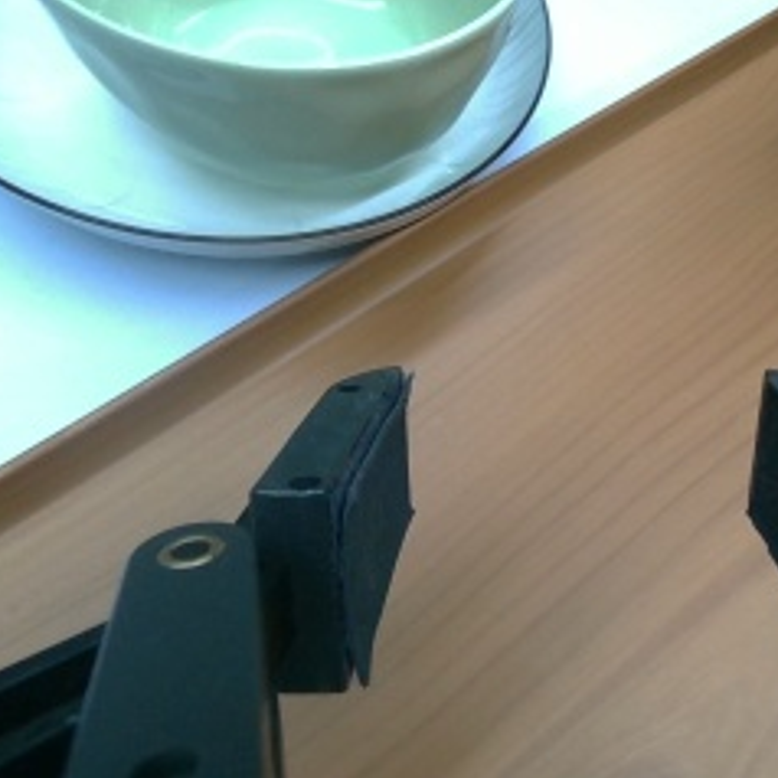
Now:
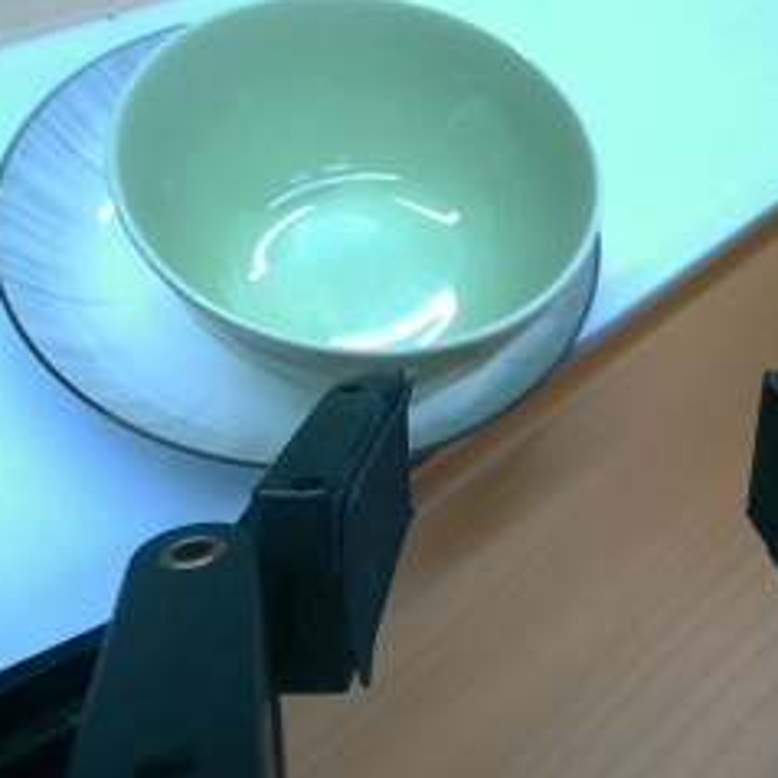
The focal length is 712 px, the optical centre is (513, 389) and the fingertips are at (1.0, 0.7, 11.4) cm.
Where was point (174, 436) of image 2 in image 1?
[117, 217]
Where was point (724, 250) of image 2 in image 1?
[690, 64]
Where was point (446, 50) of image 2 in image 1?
out of view
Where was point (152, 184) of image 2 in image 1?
out of view
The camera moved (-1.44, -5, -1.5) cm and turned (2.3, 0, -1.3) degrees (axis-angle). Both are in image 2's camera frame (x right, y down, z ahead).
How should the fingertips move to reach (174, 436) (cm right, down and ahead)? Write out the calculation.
Same point in image 1: (117, 217)
Lens distortion: small
Without the rotation = (117, 217) rotated by (-2.3, 0, 1.3) degrees = (124, 238)
Parallax in y = 238 - 436 = -198 px
Pixels from centre = 238 - 389 = -151 px
Depth = (focal length * move down - pixels from centre * move ahead) / parallax = (712 * (-5) - (-151) * (-1.5)) / (-198) = (-3560 - 226.5) / (-198) = -3786.5 / (-198) = 19.1 cm
Right of the camera = (x - centre x) * depth / focal length = (174 - 513) * 19.1 / 712 = -9.1 cm
Down from the camera = (y - centre y) * depth / focal length = (436 - 389) * 19.1 / 712 = 1.3 cm
From the fingertips = (right, down, depth) - fingertips = (-9.1, 1.3, 19.1) - (1.0, 0.7, 11.4) = (-10.1, 0.6, 7.7) cm
If I closed now, would that point be between the fingertips? no
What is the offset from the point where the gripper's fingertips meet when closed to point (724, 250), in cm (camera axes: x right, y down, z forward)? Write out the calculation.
Same point in image 1: (690, 64)
Lens distortion: small
Without the rotation = (690, 64) rotated by (-2.3, 0, 1.3) degrees = (694, 102)
Parallax in y = 102 - 250 = -148 px
Pixels from centre = 102 - 389 = -287 px
Depth = (focal length * move down - pixels from centre * move ahead) / parallax = (712 * (-5) - (-287) * (-1.5)) / (-148) = (-3560 - 430.5) / (-148) = -3990.5 / (-148) = 27.0 cm
Right of the camera = (x - centre x) * depth / focal length = (724 - 513) * 27.0 / 712 = 8.0 cm
Down from the camera = (y - centre y) * depth / focal length = (250 - 389) * 27.0 / 712 = -5.3 cm
From the fingertips = (right, down, depth) - fingertips = (8.0, -5.3, 27.0) - (1.0, 0.7, 11.4) = (7.0, -6.0, 15.6) cm
If I closed now, would that point be between the fingertips? no
